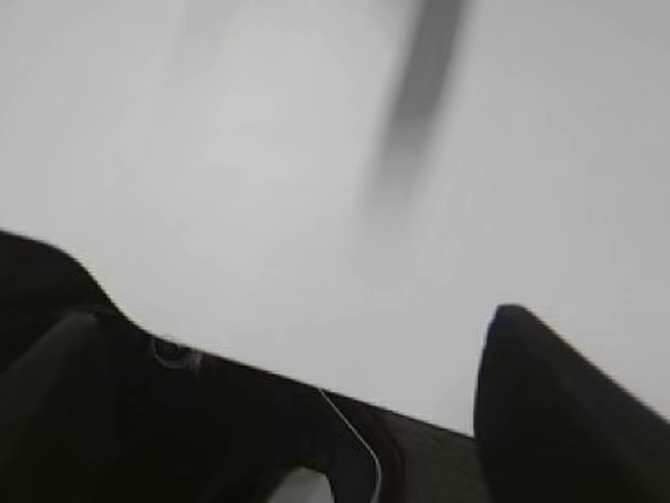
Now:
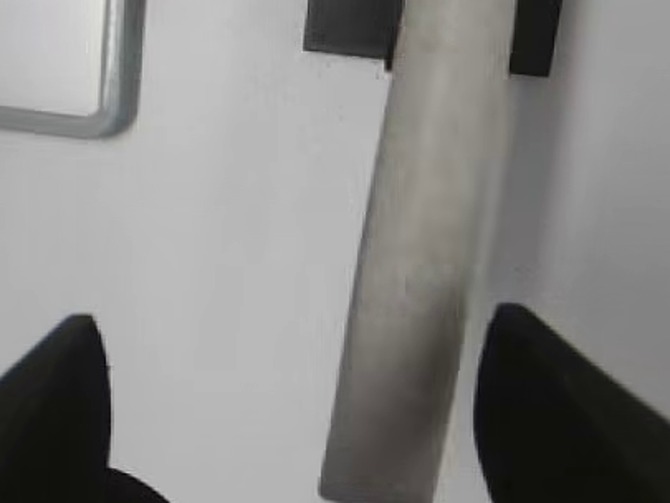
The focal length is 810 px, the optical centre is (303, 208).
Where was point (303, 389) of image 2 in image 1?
[227, 193]
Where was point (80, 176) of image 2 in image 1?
out of view
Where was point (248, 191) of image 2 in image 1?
[213, 21]
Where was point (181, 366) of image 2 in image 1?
[128, 163]
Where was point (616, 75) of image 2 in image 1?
out of view
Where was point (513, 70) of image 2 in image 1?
out of view
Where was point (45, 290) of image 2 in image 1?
[32, 87]
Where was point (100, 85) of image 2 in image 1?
out of view
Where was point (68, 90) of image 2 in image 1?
out of view
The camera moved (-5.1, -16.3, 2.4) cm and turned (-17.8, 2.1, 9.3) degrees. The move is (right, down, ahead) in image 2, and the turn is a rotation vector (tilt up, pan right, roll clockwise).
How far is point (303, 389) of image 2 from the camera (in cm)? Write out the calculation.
Match in image 1: (227, 193)
Lens distortion: small
Without the rotation = (227, 193) rotated by (17.8, -2.1, -9.3) degrees = (169, -52)
Shift in y = -52 - 389 = -441 px
Pixels from centre = -52 - 208 = -260 px
Depth = (focal length * move down - pixels from centre * move ahead) / shift = (810 * (-16.3) - (-260) * 2.4) / (-441) = (-13203 - (-624)) / (-441) = -12579 / (-441) = 28.5 cm
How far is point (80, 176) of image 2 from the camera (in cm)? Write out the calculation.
Match in image 1: out of view, so can't triangulate
Depth ≈ 28.1 cm
